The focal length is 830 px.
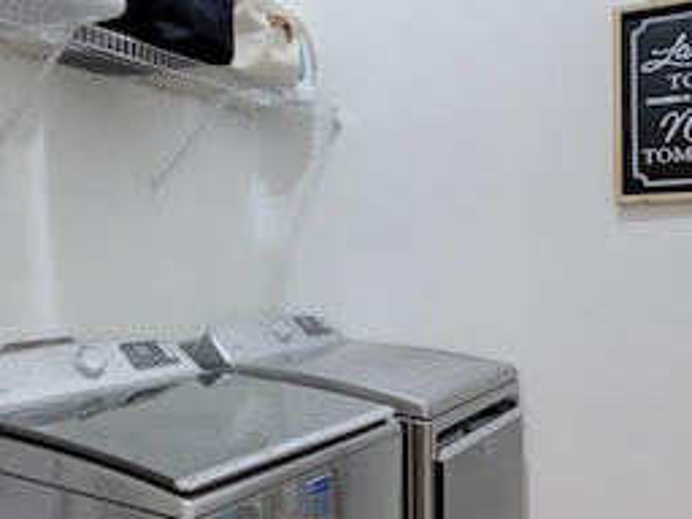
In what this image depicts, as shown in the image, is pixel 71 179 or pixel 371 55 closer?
pixel 71 179

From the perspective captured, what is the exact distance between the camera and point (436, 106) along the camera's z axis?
2.60 metres

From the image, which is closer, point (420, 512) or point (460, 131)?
point (420, 512)

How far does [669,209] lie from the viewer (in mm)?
2319

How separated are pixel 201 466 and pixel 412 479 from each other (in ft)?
2.29

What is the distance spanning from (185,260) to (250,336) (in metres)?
0.31

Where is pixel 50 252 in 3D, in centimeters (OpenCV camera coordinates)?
(-70, -2, 186)

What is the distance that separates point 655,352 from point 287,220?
116 centimetres

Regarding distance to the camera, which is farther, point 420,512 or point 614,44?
point 614,44

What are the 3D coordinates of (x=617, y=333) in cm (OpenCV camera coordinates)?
(70, 21, 237)

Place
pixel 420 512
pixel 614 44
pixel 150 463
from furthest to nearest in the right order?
pixel 614 44, pixel 420 512, pixel 150 463

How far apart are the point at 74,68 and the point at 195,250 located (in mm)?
674

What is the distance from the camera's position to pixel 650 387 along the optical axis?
233 centimetres

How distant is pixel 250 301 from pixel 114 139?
80cm

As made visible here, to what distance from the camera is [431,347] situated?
2.58m

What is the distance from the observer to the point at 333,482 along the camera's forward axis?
1501mm

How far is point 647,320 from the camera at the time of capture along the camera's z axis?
2.34 m

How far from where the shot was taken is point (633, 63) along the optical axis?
7.73ft

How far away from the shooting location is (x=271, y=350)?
2.27m

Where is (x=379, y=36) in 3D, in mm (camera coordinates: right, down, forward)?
(83, -684, 2684)

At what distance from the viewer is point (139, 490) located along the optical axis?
119 centimetres

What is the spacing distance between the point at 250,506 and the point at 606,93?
1.62m

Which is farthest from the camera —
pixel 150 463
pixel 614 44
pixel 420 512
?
pixel 614 44
